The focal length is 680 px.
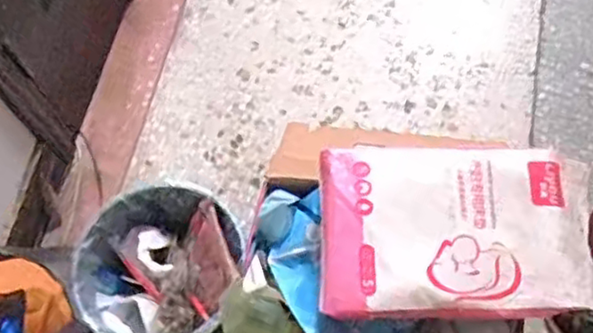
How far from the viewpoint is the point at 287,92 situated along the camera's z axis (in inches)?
54.74

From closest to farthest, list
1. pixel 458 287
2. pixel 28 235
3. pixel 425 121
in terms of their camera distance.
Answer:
pixel 458 287, pixel 28 235, pixel 425 121

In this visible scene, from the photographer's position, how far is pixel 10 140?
1.198m

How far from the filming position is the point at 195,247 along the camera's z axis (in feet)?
3.354

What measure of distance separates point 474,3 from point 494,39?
0.102m

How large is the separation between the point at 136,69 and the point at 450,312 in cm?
90.6

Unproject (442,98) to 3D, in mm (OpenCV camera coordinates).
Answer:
(292, -136, 1360)

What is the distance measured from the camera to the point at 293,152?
111.2 cm

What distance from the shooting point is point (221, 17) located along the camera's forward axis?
146.4 centimetres

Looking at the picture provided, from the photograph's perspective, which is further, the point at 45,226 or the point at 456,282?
the point at 45,226

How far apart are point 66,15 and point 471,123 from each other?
0.810 m

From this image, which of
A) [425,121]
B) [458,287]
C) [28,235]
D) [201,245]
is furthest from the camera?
[425,121]

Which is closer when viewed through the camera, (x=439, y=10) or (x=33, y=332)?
(x=33, y=332)

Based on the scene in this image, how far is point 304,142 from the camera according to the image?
1.127m

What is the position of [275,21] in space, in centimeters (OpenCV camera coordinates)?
(-4.4, -30.8, 146.1)

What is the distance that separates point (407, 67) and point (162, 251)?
2.093ft

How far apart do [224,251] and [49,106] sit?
20.58 inches

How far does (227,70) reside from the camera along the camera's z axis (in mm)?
1429

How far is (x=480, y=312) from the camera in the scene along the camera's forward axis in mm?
821

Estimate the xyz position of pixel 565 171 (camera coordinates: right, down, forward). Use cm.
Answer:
(35.4, 0.6, 89.4)

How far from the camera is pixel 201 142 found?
4.450 feet

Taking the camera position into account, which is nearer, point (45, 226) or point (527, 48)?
point (45, 226)

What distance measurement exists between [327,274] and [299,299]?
0.217 feet
